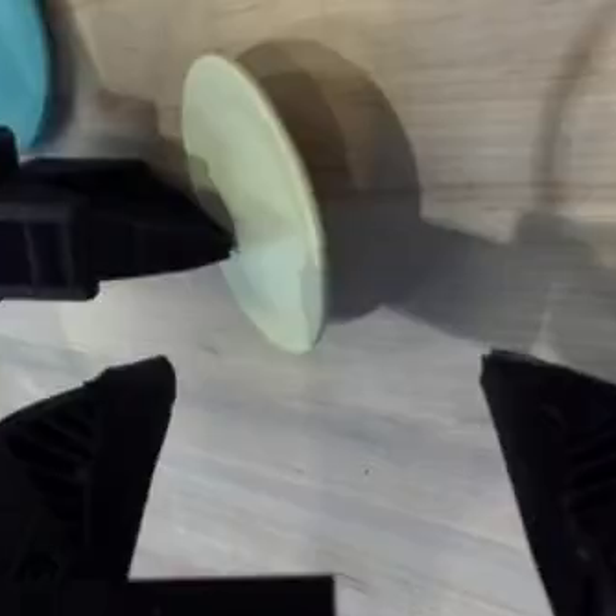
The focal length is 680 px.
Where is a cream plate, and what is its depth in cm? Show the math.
Position in the image: (257, 194)
Edges: (207, 56), (309, 350)
Apparent size = sqrt((309 - 207)^2 + (350 - 56)^2) = 311 px
Actual size: about 10.9 cm
Distance = focal length * actual size / apparent size = 680 * 10.9 / 311 = 23.8 cm
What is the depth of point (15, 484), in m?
0.127
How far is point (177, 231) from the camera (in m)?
0.269
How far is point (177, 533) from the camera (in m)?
0.441
